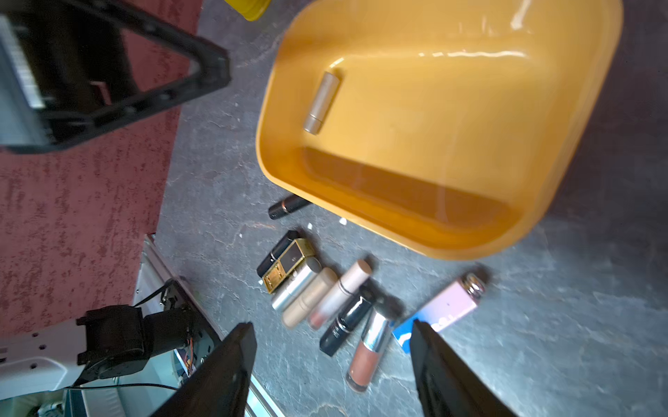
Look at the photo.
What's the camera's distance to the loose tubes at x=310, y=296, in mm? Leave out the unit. 256
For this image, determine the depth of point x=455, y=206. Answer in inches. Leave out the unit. 7.6
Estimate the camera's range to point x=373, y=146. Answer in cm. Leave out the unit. 24.0
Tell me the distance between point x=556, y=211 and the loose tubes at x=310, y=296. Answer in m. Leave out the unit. 0.219
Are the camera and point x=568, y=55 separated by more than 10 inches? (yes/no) no
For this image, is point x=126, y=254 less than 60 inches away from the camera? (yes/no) yes
